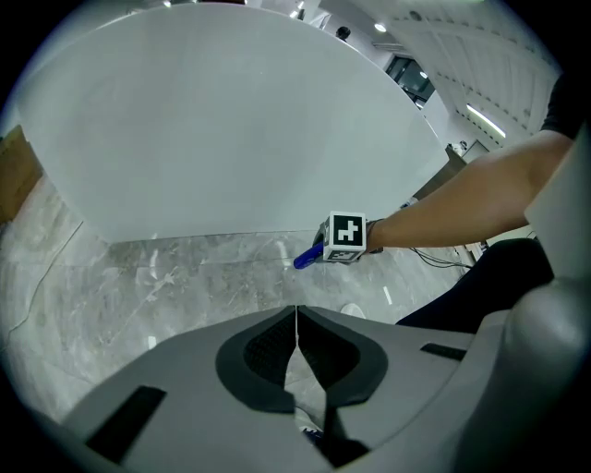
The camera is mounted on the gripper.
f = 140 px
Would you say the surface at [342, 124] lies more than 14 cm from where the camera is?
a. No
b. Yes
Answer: b. Yes
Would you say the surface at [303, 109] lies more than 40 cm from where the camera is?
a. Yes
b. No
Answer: b. No
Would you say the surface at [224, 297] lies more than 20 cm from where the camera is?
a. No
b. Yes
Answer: b. Yes
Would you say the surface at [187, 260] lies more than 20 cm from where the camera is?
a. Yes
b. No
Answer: a. Yes
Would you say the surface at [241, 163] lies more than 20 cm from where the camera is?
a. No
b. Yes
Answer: b. Yes
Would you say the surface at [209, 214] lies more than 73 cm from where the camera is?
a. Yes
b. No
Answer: b. No
